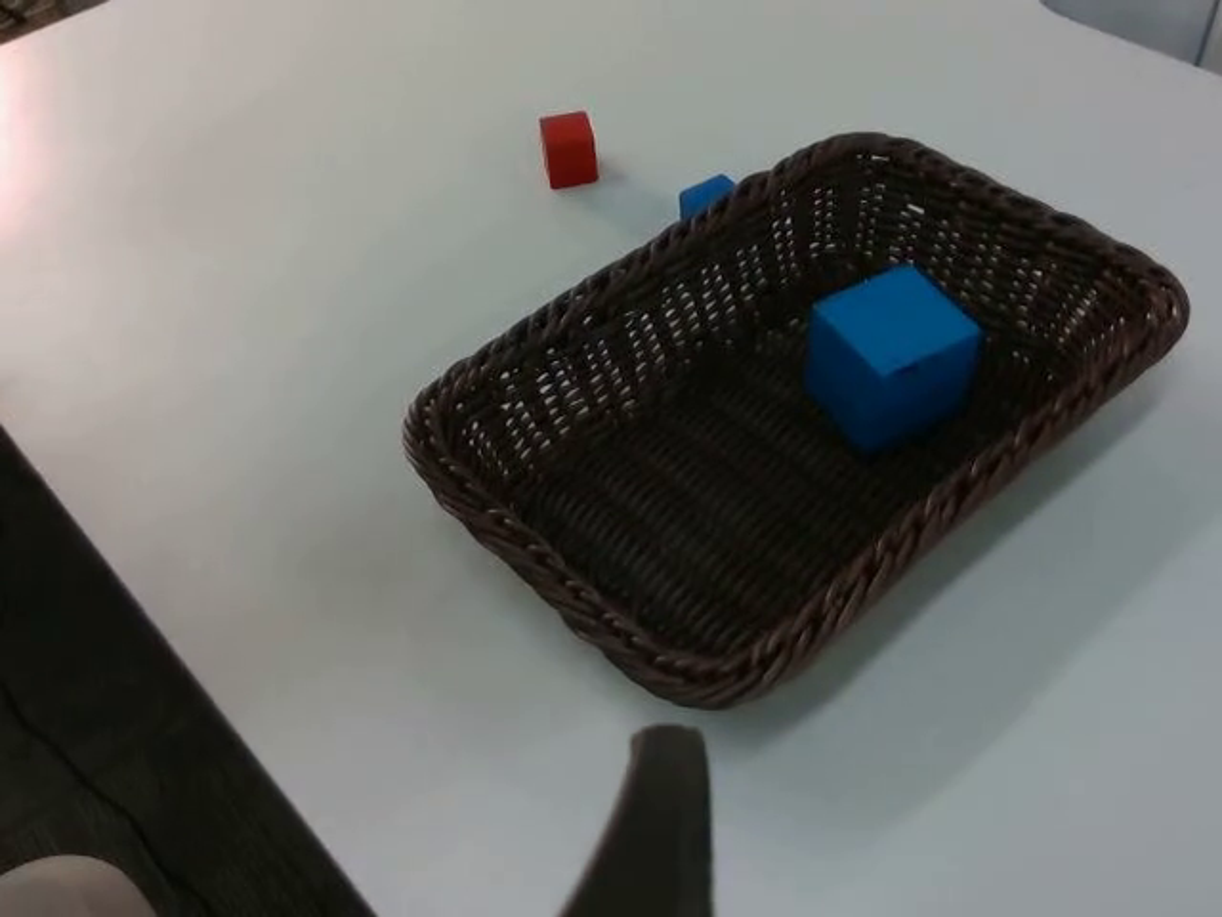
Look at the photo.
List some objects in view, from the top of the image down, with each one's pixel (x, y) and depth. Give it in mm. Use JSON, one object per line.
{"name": "red block", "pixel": [568, 138], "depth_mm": 664}
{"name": "small blue block", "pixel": [699, 197], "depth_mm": 618}
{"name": "small blue block", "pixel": [890, 356], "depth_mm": 472}
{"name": "brown wicker basket", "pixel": [646, 449], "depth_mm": 526}

